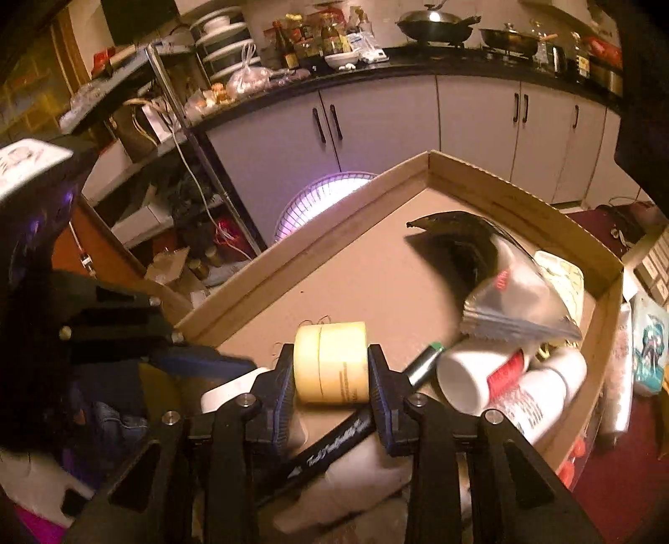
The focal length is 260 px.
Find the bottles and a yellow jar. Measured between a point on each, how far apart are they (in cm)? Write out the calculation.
Bottles: at (519, 384), depth ≈ 8.9 cm
Yellow jar: at (330, 362), depth ≈ 11.0 cm
Difference across the image ≈ 8.8 cm
Depth difference = 11.0 - 8.9 = 2.1 cm
Total distance = sqrt(difference across the image^2 + depth difference^2) = sqrt(8.8^2 + 2.1^2) = 9.0 cm
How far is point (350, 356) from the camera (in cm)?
11.0
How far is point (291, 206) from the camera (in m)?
0.63
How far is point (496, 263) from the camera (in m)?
0.09
